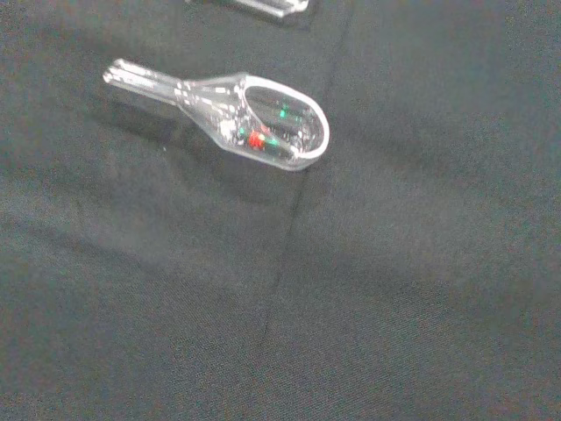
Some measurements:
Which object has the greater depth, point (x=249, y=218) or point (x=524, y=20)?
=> Point (x=524, y=20) is further.
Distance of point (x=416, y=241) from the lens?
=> Looks like 26.2 centimeters.
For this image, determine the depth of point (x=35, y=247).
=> Roughly 22.0 centimeters from the viewpoint.
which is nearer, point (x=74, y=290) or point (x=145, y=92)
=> point (x=74, y=290)
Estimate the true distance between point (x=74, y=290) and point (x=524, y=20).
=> Somewhere around 32.2 centimeters.
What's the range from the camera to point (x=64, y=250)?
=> Somewhere near 22.2 centimeters.
